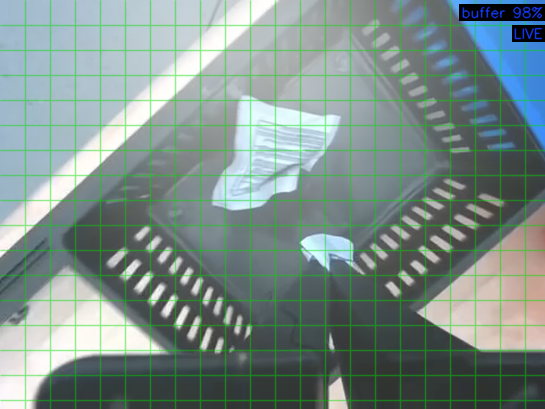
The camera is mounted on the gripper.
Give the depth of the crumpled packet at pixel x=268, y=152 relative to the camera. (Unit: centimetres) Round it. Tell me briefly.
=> About 15 cm.
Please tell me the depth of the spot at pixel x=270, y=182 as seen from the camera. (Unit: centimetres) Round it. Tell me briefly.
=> Around 16 cm.
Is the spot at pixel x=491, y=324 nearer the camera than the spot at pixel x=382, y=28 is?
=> no
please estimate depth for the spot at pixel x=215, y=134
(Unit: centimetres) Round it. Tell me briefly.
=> 16 cm.
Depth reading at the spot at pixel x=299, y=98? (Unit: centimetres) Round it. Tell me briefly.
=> Roughly 17 cm from the viewpoint.
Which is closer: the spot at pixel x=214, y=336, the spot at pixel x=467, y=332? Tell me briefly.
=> The spot at pixel x=214, y=336, it seems.
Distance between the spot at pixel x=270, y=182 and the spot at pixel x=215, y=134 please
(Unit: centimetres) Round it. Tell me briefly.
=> About 3 cm.
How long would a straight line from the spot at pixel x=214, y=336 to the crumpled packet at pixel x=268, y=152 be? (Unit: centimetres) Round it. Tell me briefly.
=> Approximately 8 cm.
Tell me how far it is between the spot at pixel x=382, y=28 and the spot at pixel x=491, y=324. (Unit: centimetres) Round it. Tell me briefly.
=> Around 17 cm.
